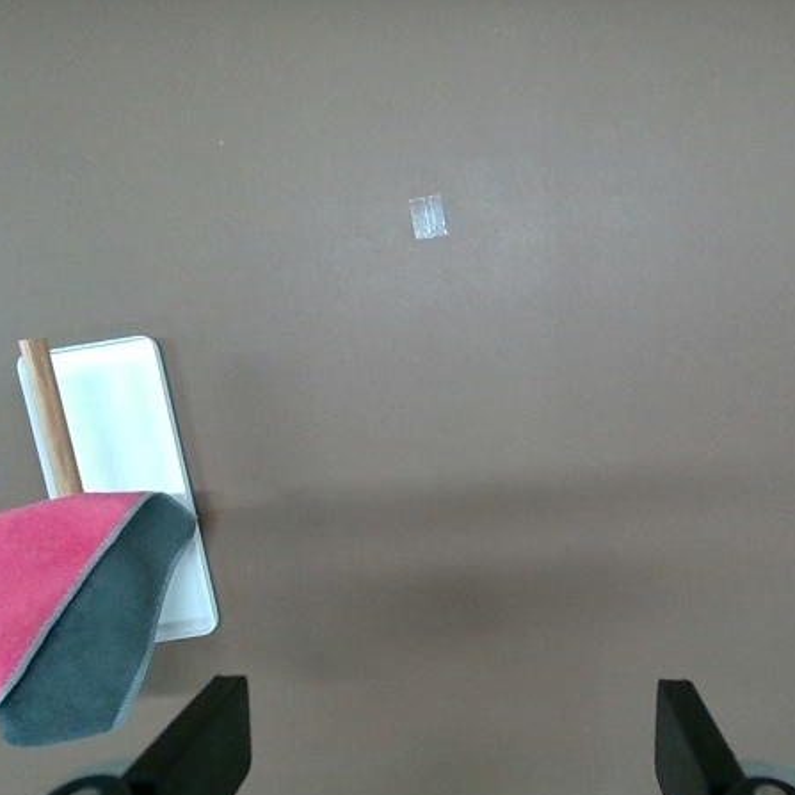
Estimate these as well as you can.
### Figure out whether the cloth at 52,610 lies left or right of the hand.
Left

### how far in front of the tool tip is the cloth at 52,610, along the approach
About 9.9in

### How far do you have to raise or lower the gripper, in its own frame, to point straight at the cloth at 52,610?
2.8in down

